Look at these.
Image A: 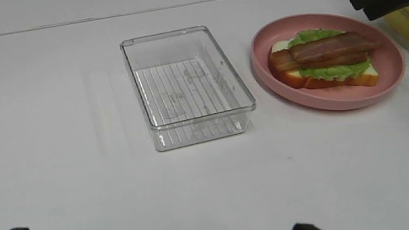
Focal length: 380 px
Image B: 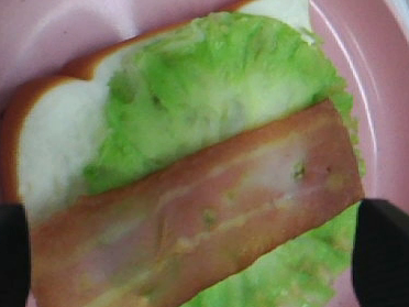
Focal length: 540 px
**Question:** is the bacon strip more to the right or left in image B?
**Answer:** left

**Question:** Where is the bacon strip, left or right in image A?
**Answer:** right

